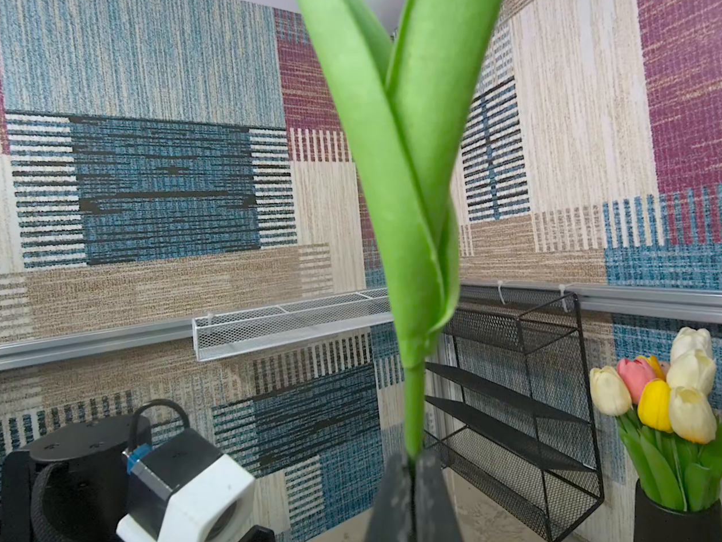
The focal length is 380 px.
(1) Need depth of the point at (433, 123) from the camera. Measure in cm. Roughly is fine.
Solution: 7 cm or so.
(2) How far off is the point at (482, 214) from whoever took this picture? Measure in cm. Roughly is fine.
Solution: The point at (482, 214) sits about 73 cm away.
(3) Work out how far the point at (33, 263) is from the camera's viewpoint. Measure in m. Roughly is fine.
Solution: 0.63 m from the camera.
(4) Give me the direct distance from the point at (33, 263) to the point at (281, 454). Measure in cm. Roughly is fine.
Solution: They're about 49 cm apart.
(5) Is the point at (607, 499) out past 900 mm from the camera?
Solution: no
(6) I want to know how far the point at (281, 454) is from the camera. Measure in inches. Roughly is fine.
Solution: Roughly 31 in.
